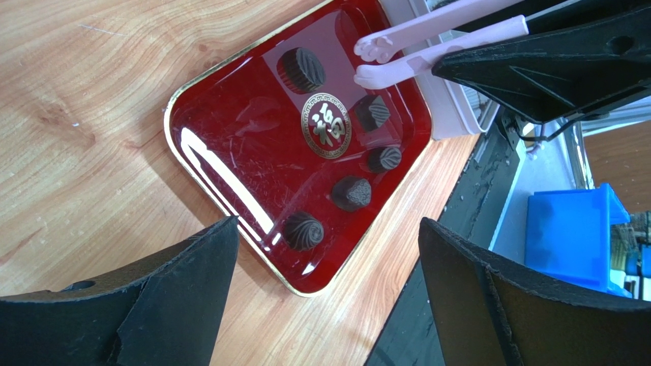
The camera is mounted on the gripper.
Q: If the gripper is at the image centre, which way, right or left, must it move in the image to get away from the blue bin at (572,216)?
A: left
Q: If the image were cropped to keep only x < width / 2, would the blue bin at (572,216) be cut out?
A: yes
